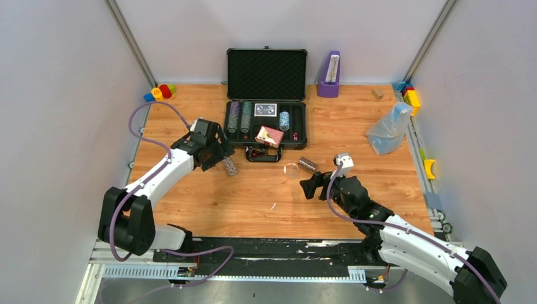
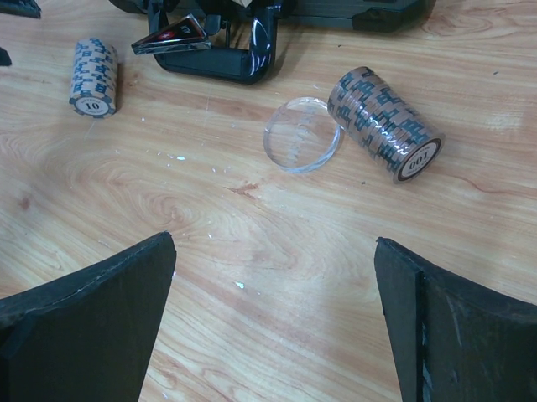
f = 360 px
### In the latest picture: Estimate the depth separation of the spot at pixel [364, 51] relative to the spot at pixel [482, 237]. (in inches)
Looks like 2.7 in.

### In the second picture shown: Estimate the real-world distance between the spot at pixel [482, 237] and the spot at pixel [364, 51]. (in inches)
Just about 6.2 in.

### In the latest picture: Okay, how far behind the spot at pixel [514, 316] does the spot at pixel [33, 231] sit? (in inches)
12.1 in farther.

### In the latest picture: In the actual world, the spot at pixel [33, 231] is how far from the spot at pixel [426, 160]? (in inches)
I get 14.5 in.

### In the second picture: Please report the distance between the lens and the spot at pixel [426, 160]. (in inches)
I'd estimate 8.4 in.

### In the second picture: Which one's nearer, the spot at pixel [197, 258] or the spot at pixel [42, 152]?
The spot at pixel [197, 258] is nearer the lens.

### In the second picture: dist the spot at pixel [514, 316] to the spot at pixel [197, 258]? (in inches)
9.3 in

